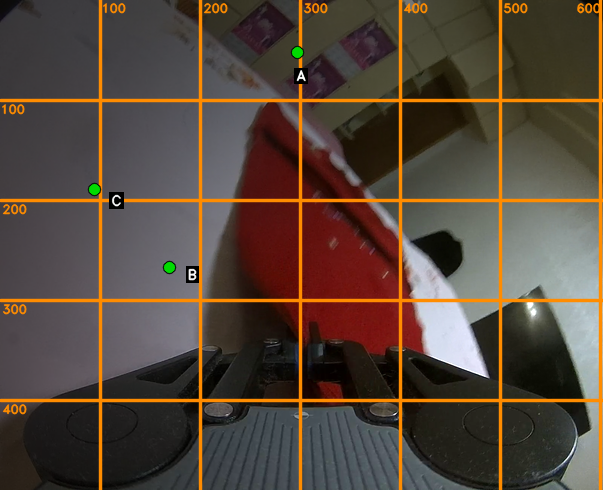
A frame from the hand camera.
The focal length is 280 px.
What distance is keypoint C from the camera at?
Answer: around 0.4 ft
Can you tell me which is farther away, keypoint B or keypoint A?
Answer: keypoint A
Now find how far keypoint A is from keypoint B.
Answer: around 8.9 ft
